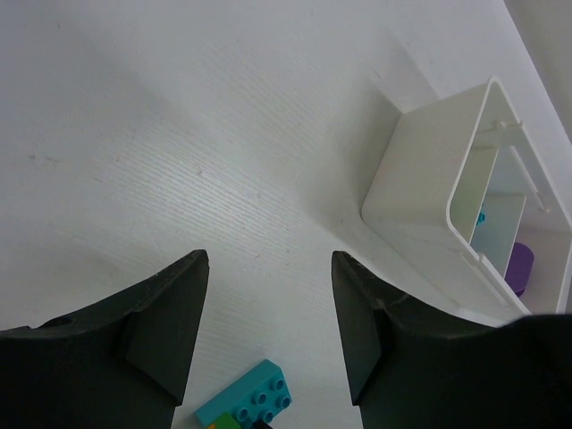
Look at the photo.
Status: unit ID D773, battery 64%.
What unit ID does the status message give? D773
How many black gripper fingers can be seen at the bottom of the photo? Two
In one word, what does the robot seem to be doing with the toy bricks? Grasping
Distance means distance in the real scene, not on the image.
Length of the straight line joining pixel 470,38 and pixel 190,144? 40.3cm
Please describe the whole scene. Two black gripper fingers reach in from the bottom over a plain, light-coloured surface. A teal toy brick with round studs lies near the bottom edge, with something green beside it. On the right is a white open container with a purple item and a bit of blue inside.
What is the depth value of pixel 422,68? 37.7cm
